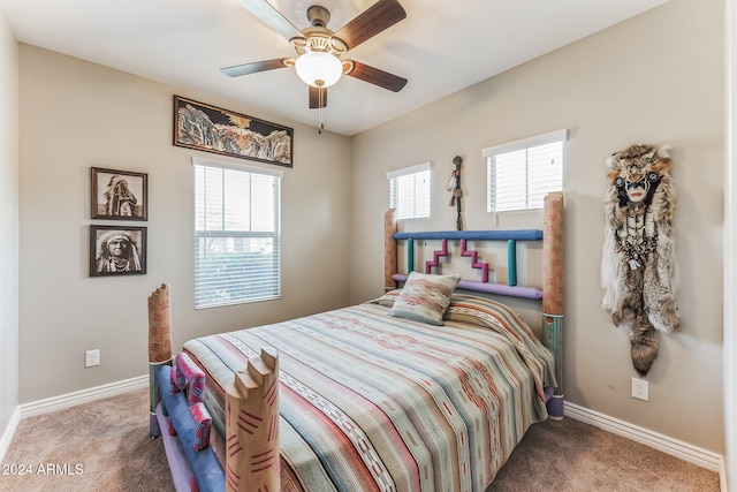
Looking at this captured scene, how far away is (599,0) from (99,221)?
3.82 metres

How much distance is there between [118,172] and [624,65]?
3827mm

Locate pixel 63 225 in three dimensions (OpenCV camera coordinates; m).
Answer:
(-2.34, -0.16, 2.43)

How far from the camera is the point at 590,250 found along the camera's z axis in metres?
2.22

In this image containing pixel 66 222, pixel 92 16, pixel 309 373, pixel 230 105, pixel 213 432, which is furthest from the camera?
pixel 230 105

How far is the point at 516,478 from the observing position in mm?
1709

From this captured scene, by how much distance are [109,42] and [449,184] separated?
2.86m

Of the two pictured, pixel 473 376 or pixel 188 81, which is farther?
pixel 188 81

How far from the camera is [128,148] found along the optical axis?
2.69 meters

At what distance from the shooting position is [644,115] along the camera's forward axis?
2.00m

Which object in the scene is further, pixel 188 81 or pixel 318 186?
pixel 318 186

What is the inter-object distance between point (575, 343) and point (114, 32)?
3.89 metres

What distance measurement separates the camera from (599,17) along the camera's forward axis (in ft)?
6.68

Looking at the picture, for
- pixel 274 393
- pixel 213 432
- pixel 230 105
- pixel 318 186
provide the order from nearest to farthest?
pixel 274 393, pixel 213 432, pixel 230 105, pixel 318 186

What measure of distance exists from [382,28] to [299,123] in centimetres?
229

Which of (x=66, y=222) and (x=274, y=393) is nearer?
(x=274, y=393)

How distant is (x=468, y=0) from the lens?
1876 mm

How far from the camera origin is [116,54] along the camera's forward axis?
242cm

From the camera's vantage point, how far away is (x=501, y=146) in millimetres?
2660

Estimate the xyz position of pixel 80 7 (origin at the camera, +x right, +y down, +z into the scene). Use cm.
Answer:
(-176, -145, 193)

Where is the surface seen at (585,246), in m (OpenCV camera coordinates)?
(1.53, 0.00, 2.24)

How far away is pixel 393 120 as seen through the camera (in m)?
3.66

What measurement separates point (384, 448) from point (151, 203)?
9.17 ft
